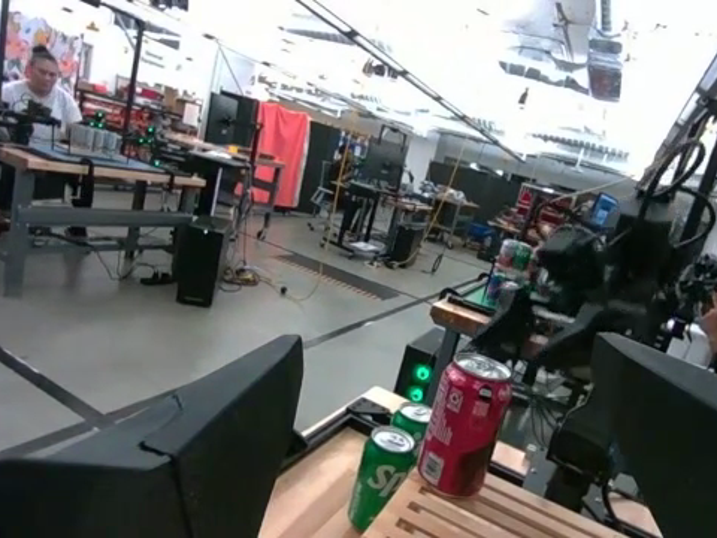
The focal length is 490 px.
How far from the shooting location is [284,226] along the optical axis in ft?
20.994

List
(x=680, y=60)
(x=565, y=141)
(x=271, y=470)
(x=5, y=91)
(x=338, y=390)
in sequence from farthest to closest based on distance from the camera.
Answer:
(x=565, y=141) > (x=680, y=60) > (x=5, y=91) > (x=338, y=390) > (x=271, y=470)

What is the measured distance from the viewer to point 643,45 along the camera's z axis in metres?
3.866

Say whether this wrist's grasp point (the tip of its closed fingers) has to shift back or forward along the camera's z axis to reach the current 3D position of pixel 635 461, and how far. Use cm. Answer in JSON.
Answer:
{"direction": "back", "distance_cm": 2.3}

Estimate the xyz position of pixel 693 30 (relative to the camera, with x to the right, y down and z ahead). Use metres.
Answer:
(2.599, -1.853, 3.487)

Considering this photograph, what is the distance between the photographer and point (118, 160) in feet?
11.253

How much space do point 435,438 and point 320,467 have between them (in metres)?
0.338

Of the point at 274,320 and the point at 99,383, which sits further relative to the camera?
the point at 274,320

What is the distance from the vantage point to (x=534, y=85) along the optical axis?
493.8 centimetres

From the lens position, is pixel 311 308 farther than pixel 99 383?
Yes

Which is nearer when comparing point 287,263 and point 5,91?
point 5,91

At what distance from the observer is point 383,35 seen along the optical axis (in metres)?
5.209

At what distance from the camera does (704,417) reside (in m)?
0.067

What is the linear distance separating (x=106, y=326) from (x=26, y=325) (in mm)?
379

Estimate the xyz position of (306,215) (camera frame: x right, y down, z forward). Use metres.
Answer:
(-0.637, -0.673, 6.279)

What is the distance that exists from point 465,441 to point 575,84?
519.8 cm

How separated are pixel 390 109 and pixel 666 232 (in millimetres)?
5399

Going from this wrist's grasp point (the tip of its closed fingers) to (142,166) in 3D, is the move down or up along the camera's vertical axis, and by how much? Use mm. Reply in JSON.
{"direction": "up", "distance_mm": 730}

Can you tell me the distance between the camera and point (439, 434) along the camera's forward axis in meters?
0.433

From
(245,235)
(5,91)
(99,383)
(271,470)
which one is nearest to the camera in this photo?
(271,470)

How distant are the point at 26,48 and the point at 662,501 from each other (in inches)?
173.12

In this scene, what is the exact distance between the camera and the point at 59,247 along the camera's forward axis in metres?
3.392

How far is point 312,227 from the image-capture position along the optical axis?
639.9 centimetres

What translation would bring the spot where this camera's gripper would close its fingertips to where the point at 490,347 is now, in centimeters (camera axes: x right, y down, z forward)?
(11.7, 6.2, 38.6)

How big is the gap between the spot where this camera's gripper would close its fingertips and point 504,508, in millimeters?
408

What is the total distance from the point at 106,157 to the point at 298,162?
2.728 m

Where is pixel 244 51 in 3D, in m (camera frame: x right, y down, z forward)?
(-1.241, -2.392, 5.477)
